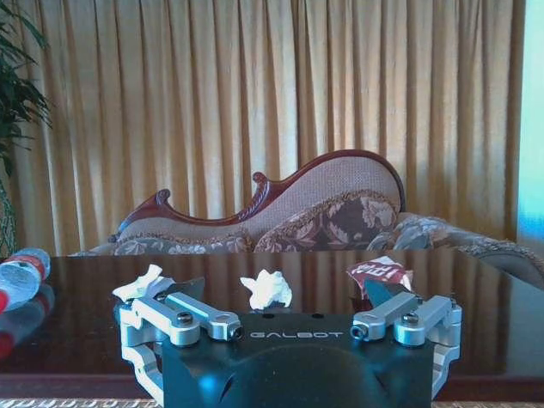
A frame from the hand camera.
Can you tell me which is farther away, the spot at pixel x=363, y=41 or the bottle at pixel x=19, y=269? the spot at pixel x=363, y=41
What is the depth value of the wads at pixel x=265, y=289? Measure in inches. around 18.1 inches
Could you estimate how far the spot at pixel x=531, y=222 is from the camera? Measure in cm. around 189.3 centimetres
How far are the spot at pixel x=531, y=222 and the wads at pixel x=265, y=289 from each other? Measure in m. around 2.054 metres
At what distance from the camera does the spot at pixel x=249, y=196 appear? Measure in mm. around 2460 millimetres
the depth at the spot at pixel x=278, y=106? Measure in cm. around 239.3 centimetres
